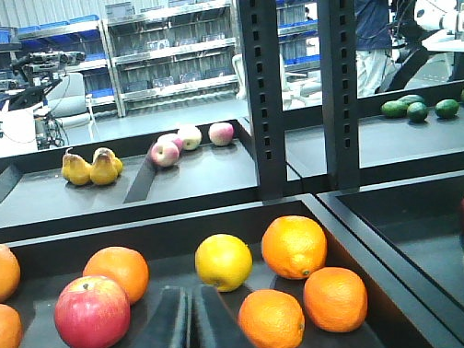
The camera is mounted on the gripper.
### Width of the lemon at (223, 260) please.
approximately 8.2 cm

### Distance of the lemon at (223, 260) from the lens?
approximately 64.4 cm

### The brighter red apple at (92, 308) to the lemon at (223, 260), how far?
approximately 19.4 cm

